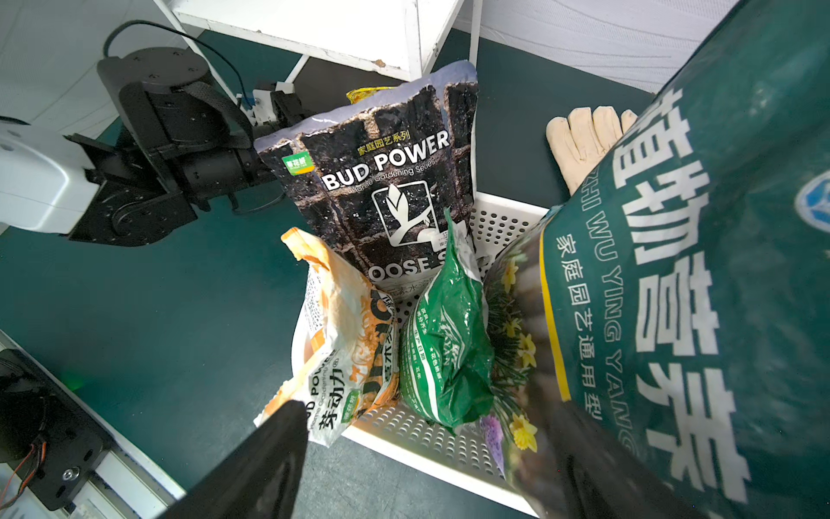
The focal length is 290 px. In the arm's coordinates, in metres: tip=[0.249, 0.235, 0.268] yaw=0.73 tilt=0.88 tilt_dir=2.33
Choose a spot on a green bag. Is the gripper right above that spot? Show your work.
Green bag: at (445, 343)
Spot straight below the gripper: (431, 404)
Error right in the picture: about 0.010 m
Error up in the picture: about 0.035 m
Picture right, in the arm's axes = (cos(yaw), sin(yaw)) = (cos(0.73), sin(0.73)) = (0.745, 0.667)
Picture up, in the arm's axes = (-sin(yaw), cos(yaw)) = (-0.667, 0.745)
Move = error right * picture right + error up * picture up = 0.010 * (0.745, 0.667) + 0.035 * (-0.667, 0.745) = (-0.016, 0.033) m
Goal = tip + move = (0.249, 0.235) + (-0.016, 0.033) = (0.233, 0.268) m
Distance to move = sqrt((-0.016)^2 + 0.033^2) = 0.037 m
Lined up (within 0.02 m)? 0.037 >= 0.02, so no
